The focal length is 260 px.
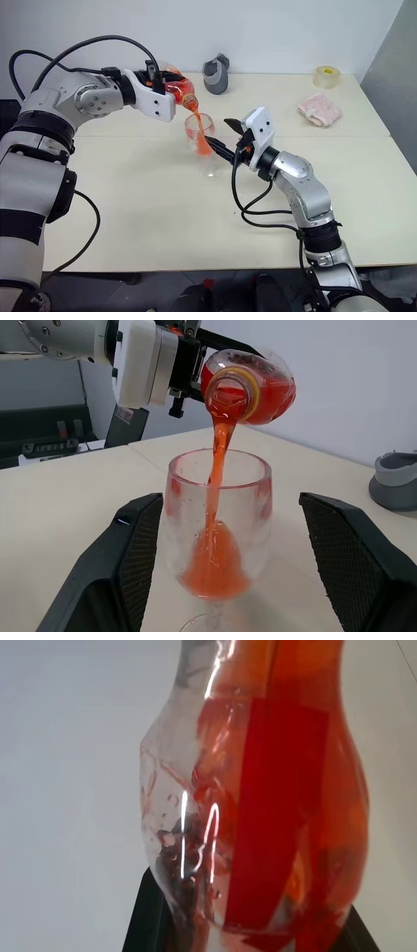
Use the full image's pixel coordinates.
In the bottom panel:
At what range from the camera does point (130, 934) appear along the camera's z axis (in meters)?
0.061

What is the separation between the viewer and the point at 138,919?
0.062 metres
